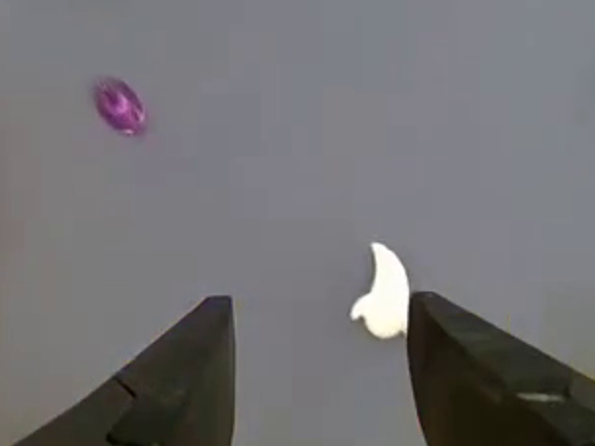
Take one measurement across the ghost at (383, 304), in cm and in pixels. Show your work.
True size ≈ 2.8 cm
Edges: (374, 334), (398, 256)
Size in pixels = √((398 - 374)² + (334 - 256)²) = 82 px
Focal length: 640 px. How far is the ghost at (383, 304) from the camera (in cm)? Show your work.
Distance = focal length × true size / size in pixels = 640 × 2.8 / 82 = 21.9 cm
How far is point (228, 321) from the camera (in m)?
0.094
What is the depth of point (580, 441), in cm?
6.1
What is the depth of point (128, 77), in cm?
23.4
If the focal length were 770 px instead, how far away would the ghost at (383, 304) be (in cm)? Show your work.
Distance = focal length × true size / size in pixels = 770 × 2.8 / 82 = 26.3 cm
